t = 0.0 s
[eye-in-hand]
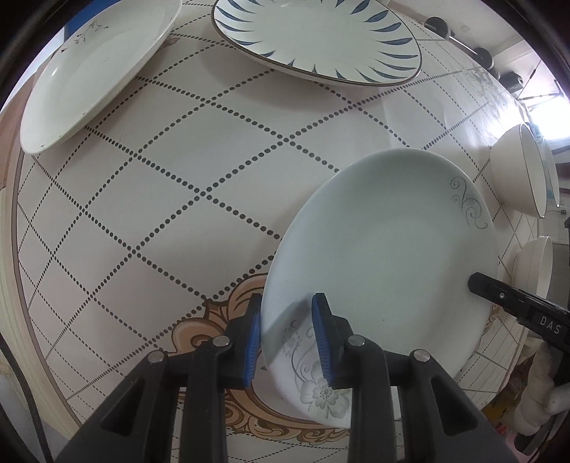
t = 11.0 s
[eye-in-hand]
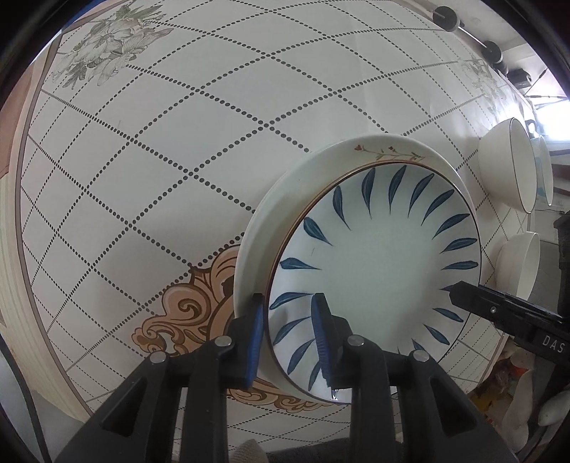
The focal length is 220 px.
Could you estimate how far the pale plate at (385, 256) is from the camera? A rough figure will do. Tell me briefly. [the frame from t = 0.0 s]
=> Maybe 5in.
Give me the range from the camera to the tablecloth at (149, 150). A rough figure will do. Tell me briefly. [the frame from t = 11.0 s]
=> It's roughly 5in from the lens.
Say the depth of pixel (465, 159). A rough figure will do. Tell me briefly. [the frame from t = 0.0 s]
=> Roughly 6in.
